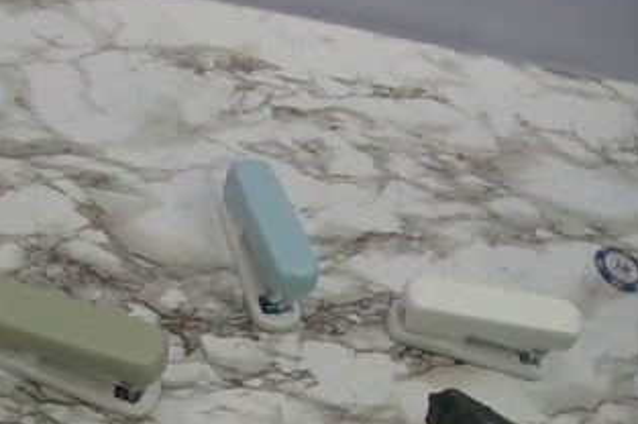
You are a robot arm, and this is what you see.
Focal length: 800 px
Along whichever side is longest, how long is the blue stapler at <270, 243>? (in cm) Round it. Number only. 10
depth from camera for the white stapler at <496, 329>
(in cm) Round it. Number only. 46
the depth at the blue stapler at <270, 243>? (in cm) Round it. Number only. 44
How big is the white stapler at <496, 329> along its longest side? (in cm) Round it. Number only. 11
